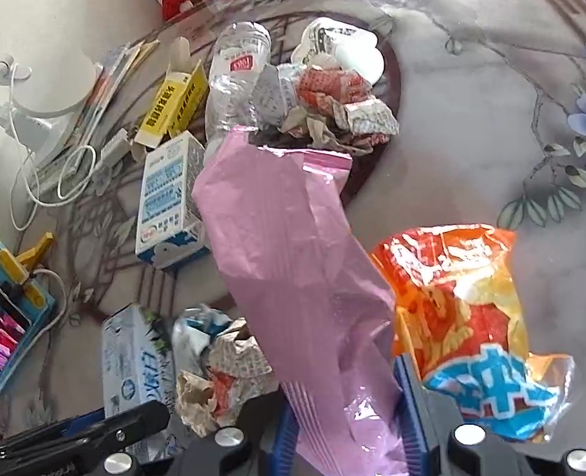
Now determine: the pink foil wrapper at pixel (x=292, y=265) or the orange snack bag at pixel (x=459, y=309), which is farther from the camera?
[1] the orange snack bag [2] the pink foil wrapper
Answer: 1
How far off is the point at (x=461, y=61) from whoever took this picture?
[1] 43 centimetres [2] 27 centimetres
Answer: 2
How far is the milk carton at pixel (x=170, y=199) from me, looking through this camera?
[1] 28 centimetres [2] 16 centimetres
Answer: 1
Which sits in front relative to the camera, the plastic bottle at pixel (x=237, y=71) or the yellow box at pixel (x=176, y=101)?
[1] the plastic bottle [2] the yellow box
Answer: 1
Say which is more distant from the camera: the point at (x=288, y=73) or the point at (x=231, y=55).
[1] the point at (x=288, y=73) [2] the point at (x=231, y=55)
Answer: 2
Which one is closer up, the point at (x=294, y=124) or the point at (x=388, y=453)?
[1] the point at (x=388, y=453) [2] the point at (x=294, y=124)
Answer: 1
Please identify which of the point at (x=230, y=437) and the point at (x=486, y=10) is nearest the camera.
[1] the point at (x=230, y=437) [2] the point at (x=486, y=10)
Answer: 1
